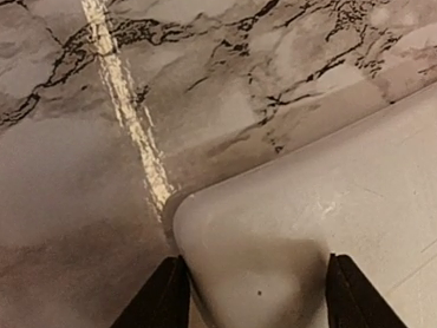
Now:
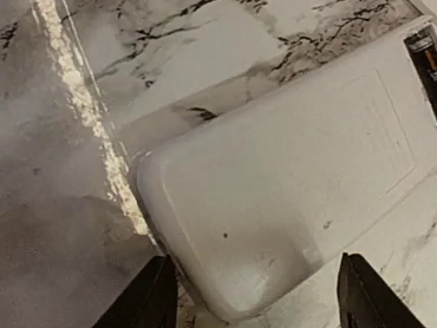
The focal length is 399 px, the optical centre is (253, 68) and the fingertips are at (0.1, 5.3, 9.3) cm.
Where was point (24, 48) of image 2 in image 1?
[155, 113]
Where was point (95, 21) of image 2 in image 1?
[227, 87]
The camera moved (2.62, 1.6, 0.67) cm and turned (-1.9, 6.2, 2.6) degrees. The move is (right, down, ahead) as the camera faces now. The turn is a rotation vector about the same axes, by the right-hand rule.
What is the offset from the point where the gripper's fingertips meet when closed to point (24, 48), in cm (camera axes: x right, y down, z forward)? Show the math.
Match in image 1: (155, 113)
Lens distortion: too large to triangulate
Estimated depth ~ 10.0 cm
Right of the camera ~ -6.5 cm
Down from the camera ~ -0.6 cm
From the fingertips = (right, down, depth) - fingertips = (-6.5, -0.6, 10.0) - (0.1, 5.3, 9.3) = (-6.6, -5.9, 0.7) cm
Between the fingers? no
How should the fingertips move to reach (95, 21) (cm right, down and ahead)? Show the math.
Match in image 1: (227, 87)
Lens distortion: too large to triangulate
Estimated depth ~ 11.1 cm
Right of the camera ~ -4.7 cm
Down from the camera ~ -1.4 cm
From the fingertips = (right, down, depth) - fingertips = (-4.7, -1.4, 11.1) - (0.1, 5.3, 9.3) = (-4.8, -6.7, 1.8) cm
Between the fingers? no
